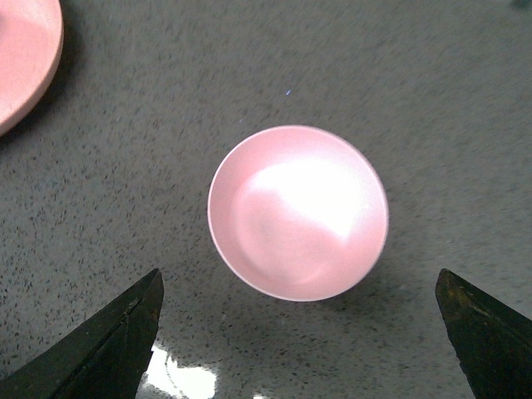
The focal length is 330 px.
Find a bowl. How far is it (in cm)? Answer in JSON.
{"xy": [298, 205], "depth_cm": 26.4}
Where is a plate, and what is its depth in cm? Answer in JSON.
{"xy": [30, 22], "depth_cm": 28.7}
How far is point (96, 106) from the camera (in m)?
0.27
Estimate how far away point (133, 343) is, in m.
0.08
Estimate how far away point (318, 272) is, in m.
0.24
